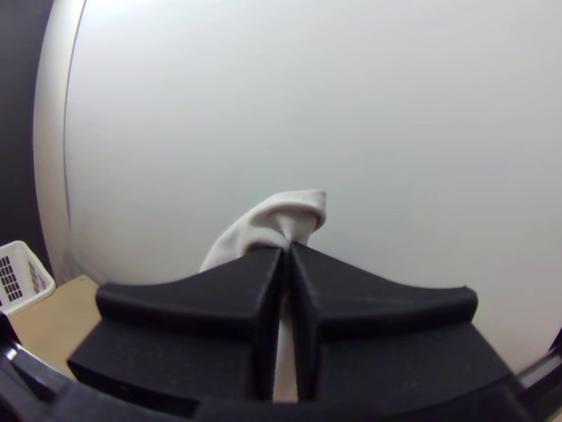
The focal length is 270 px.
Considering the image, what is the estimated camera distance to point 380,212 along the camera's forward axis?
476 millimetres

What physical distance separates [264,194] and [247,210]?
55 millimetres

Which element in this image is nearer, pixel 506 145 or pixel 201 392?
pixel 201 392

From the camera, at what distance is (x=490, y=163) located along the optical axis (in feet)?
1.24

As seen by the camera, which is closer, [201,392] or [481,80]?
[201,392]

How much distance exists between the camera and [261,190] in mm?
547

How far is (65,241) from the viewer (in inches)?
40.19

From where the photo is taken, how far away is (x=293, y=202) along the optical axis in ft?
0.35

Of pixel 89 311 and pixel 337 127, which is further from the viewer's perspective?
pixel 89 311

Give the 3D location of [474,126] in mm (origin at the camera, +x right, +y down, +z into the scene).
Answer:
(349, -140, 371)

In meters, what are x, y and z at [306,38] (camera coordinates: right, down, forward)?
(0.047, -0.324, 0.431)

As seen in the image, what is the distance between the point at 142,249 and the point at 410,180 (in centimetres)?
74.5

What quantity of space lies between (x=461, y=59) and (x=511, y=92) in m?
0.12

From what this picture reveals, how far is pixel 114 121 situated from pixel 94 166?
20.0 centimetres

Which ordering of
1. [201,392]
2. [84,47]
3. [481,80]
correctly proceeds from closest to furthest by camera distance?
[201,392] → [481,80] → [84,47]

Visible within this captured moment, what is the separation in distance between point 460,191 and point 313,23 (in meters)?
0.42

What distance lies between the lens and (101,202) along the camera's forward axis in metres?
0.78

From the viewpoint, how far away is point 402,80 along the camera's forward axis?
397 mm

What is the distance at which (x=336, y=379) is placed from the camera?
0.03 metres

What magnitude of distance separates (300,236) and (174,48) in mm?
647

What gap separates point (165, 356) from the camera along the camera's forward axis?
0.116 ft

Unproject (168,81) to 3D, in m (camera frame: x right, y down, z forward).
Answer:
(-0.279, -0.309, 0.561)

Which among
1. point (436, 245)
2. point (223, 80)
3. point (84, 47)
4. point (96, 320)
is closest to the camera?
point (436, 245)
